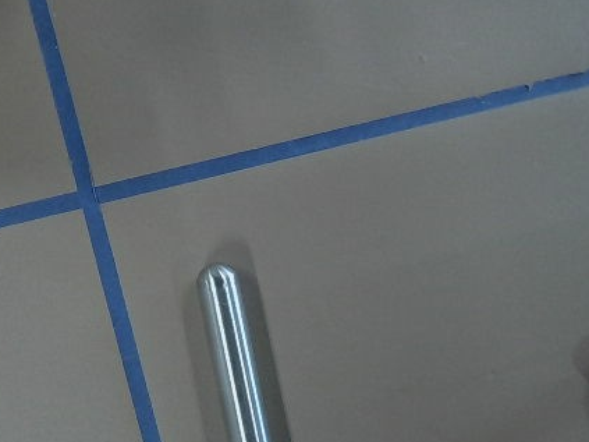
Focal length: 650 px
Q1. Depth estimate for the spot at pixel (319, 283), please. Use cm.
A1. 37.5

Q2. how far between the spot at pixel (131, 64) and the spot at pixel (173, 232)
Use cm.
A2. 9.5

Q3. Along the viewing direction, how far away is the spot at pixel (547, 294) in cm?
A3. 39.9

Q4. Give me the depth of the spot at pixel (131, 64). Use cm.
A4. 35.8

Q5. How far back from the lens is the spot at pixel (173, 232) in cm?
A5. 36.1

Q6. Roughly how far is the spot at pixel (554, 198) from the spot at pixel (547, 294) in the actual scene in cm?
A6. 5.8

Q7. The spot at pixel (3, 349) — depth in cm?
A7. 34.4

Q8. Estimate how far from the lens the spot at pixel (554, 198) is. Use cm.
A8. 40.0

